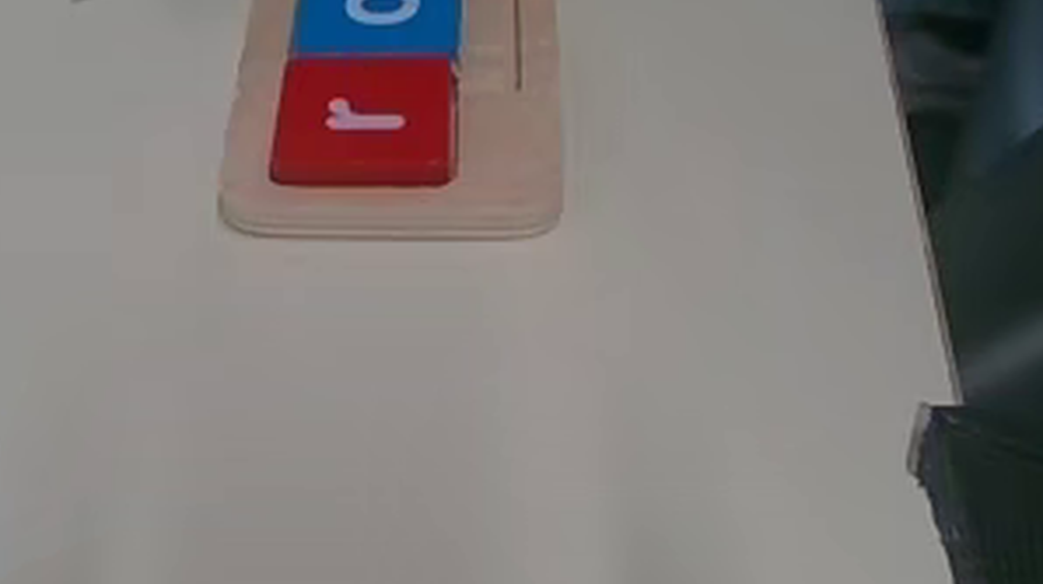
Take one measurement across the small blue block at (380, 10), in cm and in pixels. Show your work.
Actual span ≈ 3.0 cm
Edge pixels: (299, 10), (460, 10)
Apparent span = 460 - 299 = 161 px
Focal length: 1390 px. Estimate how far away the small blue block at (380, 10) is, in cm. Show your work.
Depth = focal length × actual span / apparent span = 1390 × 3.0 / 161 = 25.9 cm
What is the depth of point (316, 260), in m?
0.229
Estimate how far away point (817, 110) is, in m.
0.245
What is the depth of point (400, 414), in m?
0.206
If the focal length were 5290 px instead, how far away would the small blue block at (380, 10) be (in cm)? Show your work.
Depth = focal length × actual span / apparent span = 5290 × 3.0 / 161 = 98.6 cm
